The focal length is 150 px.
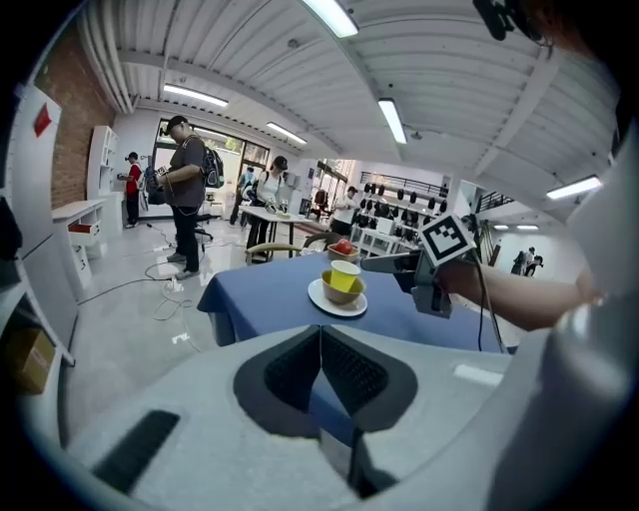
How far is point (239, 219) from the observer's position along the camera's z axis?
383.2cm

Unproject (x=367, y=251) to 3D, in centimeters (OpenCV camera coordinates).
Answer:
(105.1, -4.1, 323.3)

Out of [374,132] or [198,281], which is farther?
[374,132]

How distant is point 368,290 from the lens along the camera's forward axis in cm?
45.6

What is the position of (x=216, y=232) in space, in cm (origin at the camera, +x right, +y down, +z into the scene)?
(-222.0, -44.6, 284.2)

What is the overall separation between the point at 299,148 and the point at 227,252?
15.375ft

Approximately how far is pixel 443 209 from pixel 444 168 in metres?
1.303

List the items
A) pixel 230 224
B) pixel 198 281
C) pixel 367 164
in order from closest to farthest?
pixel 198 281, pixel 230 224, pixel 367 164

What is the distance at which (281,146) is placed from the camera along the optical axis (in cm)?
444.1

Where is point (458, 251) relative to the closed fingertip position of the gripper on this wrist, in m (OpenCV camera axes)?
(0.186, -0.056, 0.058)

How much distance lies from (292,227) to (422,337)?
5.893 feet

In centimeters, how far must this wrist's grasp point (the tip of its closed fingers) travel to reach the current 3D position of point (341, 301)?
24.7

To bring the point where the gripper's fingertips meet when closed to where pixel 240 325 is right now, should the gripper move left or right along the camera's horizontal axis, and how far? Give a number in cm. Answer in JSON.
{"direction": "left", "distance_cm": 17.6}

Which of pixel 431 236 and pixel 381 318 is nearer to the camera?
pixel 431 236

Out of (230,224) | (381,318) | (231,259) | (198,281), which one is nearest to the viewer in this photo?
(381,318)

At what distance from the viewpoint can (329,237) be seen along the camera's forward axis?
192.7 centimetres

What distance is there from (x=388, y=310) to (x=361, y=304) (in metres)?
0.091

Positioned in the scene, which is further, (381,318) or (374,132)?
(374,132)

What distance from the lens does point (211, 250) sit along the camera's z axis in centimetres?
212.4

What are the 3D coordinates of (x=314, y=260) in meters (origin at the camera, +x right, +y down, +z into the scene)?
(-0.024, 0.032, 0.583)

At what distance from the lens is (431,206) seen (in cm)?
275.2

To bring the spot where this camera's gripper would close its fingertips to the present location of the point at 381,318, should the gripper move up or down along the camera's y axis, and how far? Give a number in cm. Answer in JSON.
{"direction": "down", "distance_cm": 10.9}

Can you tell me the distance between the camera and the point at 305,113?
8.348 feet

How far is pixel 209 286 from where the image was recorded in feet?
1.121

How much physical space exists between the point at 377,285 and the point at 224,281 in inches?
18.56

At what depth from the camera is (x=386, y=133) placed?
2.619 m

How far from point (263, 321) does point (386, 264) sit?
0.247m
